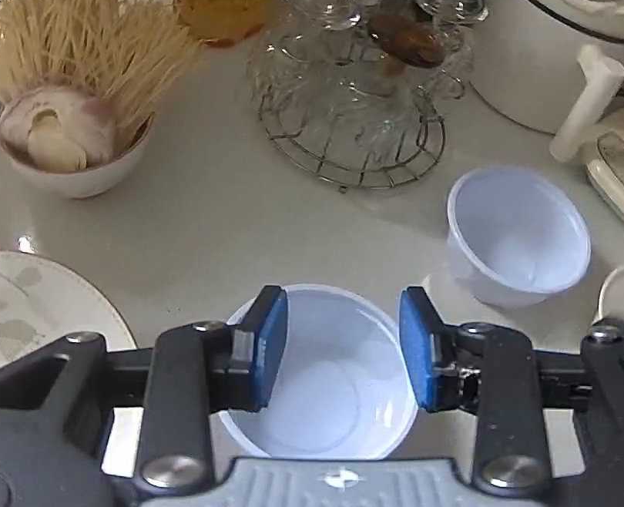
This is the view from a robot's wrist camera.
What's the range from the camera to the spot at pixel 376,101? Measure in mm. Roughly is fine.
392 mm
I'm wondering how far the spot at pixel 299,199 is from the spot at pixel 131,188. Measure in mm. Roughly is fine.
129 mm
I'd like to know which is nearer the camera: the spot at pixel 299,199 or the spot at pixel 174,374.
the spot at pixel 174,374
